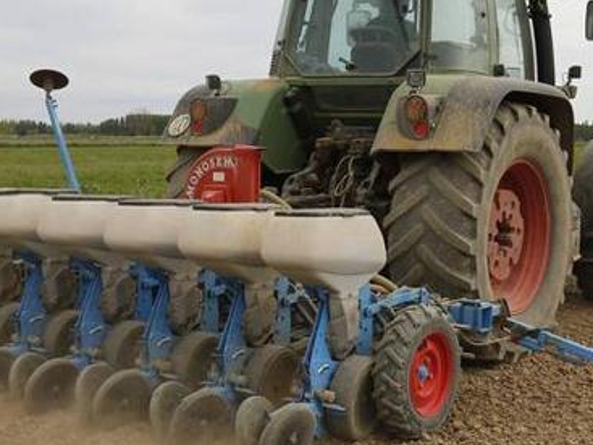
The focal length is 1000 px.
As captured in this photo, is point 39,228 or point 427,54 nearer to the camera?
point 39,228

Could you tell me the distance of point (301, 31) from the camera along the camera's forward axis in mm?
5368

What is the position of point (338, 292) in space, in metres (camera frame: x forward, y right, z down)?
(3.45, 0.14, 0.24)

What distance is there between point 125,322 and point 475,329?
1387mm

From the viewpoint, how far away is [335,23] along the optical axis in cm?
523

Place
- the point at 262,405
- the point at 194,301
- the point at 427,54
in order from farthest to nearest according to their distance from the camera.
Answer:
the point at 427,54
the point at 194,301
the point at 262,405

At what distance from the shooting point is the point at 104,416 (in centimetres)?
365

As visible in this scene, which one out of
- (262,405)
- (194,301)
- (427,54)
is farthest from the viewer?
(427,54)

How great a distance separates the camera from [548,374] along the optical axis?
183 inches

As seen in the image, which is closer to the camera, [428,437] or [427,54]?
[428,437]

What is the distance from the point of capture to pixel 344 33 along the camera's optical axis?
5.19 m

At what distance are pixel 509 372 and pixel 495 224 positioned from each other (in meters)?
0.70

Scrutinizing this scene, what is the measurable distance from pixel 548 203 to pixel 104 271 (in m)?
2.25

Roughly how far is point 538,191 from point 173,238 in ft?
7.05

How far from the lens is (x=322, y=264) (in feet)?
10.9

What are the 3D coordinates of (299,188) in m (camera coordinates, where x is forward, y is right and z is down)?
(5.04, 0.02, -0.17)

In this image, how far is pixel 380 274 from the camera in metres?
4.42

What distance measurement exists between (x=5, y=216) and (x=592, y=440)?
2.54 meters

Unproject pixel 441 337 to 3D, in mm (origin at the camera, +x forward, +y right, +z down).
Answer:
(3757, 547, 431)

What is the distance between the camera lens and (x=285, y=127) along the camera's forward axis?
522 cm

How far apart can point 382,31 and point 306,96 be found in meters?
0.54

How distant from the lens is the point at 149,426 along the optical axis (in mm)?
3681

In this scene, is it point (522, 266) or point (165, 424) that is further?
point (522, 266)
